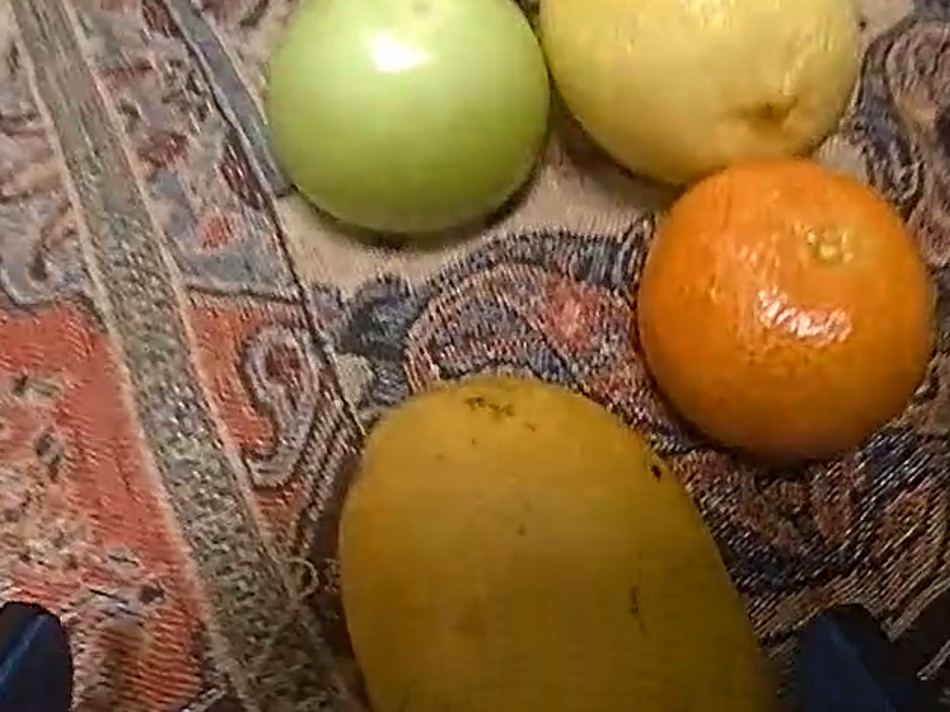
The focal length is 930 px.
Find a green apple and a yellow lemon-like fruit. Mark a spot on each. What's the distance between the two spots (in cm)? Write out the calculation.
Green apple: at (406, 79), depth: about 13.7 cm
Yellow lemon-like fruit: at (557, 652), depth: about 10.2 cm
Offset in the image plane: about 7.8 cm
Depth offset = 13.7 - 10.2 = 3.5 cm
Straight-line distance = sqrt(offset in the image plane^2 + depth offset^2) = sqrt(7.8^2 + 3.5^2) = 8.5 cm
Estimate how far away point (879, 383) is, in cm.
12.1
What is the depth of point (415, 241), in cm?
16.4
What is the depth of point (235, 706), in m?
0.13
